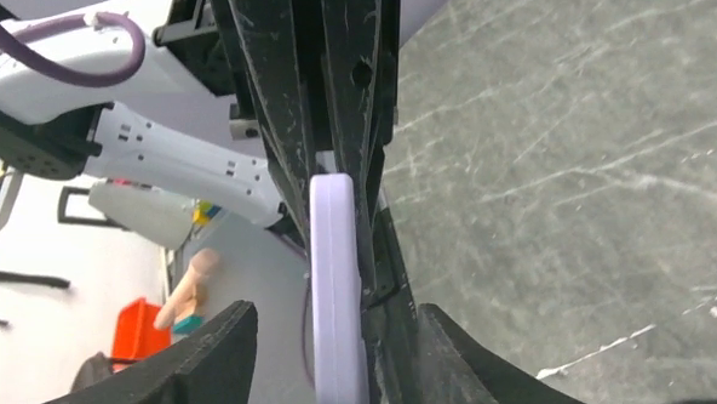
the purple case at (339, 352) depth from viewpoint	14 cm
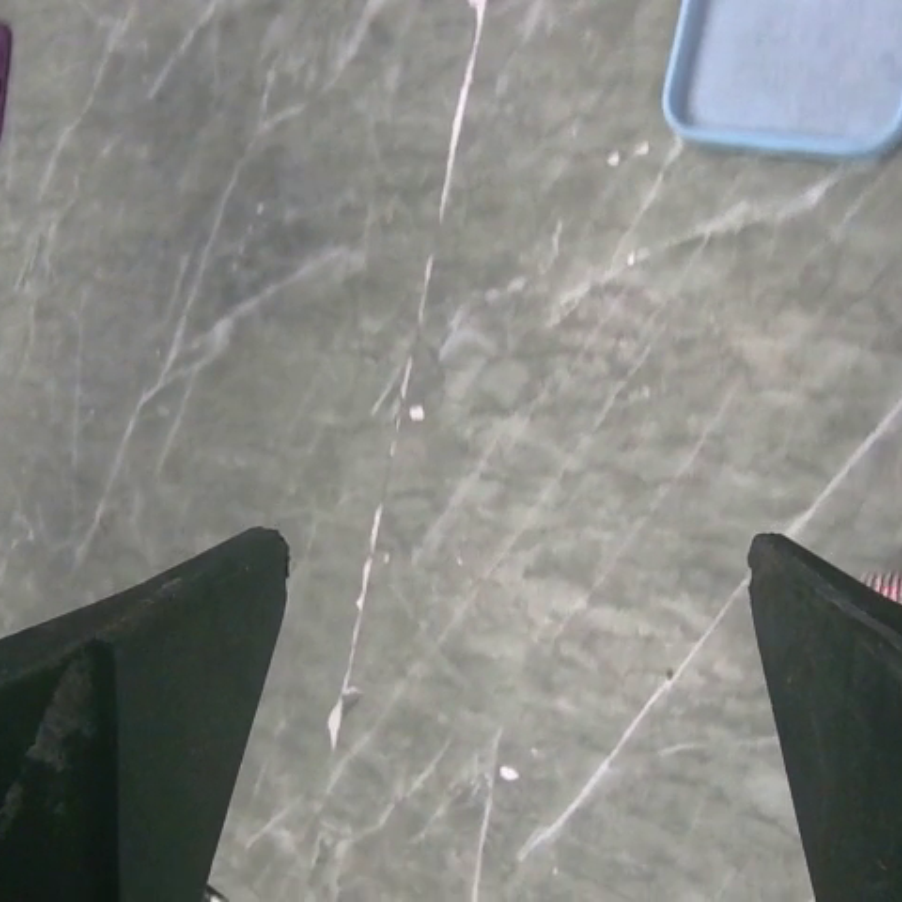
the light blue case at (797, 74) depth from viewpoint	25 cm
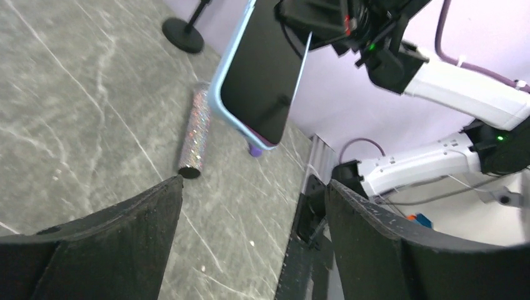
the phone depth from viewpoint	21 cm
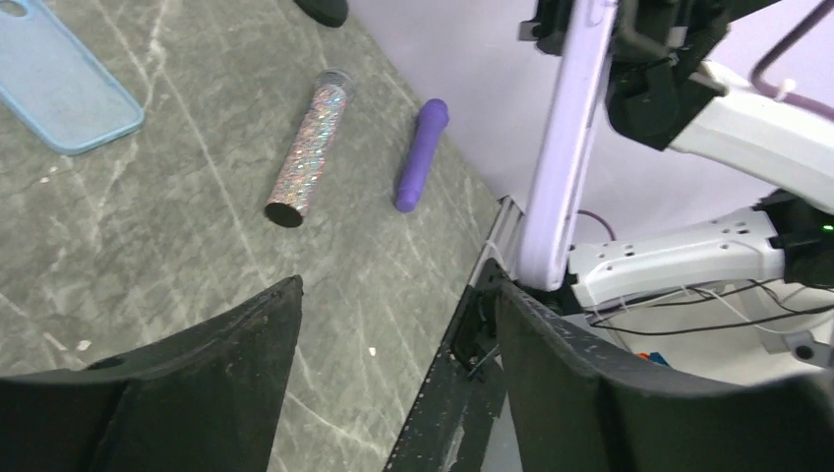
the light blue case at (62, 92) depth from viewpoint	32 cm
